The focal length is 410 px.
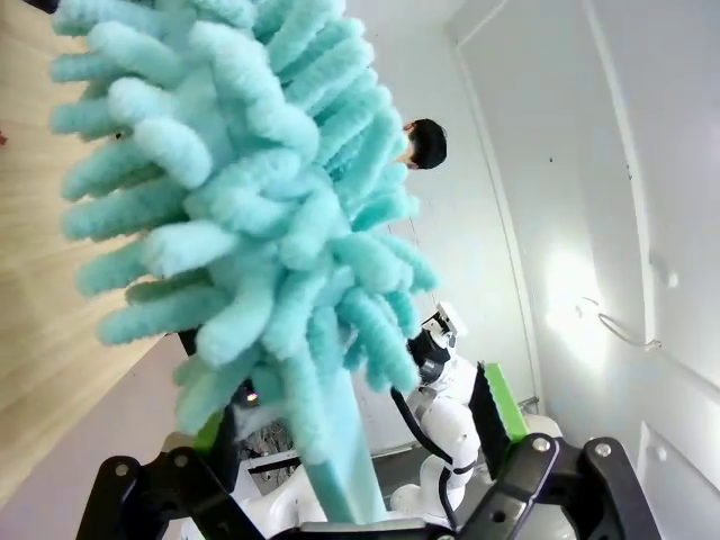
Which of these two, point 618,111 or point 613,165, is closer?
point 618,111

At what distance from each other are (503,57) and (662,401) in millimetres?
2604

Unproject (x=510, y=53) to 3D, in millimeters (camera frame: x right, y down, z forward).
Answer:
(1053, -1571, 2458)

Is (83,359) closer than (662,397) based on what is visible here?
Yes

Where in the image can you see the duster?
[249, 215]

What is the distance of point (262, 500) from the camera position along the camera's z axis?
0.799 meters

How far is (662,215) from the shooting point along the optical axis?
5.595 feet

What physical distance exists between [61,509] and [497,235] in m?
3.600

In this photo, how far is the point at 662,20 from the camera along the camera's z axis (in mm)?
1171

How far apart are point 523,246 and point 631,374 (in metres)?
1.495

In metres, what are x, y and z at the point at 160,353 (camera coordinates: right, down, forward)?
(-0.412, 0.160, 0.760)

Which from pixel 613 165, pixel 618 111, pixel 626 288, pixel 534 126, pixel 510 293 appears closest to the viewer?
pixel 618 111

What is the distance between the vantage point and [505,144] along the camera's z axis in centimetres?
305.5

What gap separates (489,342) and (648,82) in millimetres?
2839

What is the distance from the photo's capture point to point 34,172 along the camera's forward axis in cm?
12.7

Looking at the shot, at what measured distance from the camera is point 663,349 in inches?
76.67

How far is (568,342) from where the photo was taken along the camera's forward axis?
311.2 centimetres

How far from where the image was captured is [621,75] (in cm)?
159.9
